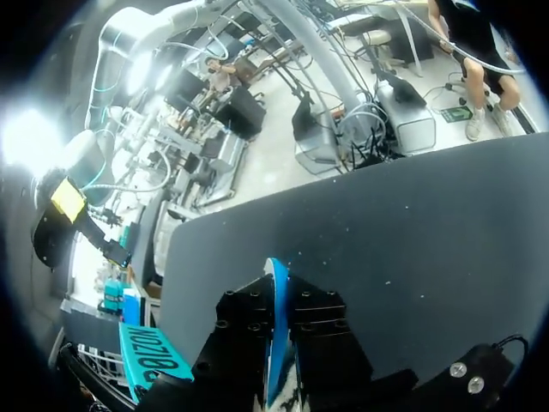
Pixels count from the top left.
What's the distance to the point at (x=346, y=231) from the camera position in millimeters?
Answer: 190 mm
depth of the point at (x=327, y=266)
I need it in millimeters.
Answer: 189 mm
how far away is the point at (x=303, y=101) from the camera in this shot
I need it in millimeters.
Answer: 863 mm
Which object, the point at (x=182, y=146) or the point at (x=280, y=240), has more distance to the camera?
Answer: the point at (x=182, y=146)
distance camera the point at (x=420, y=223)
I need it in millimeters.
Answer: 138 mm
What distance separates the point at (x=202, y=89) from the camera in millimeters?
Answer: 1558 mm
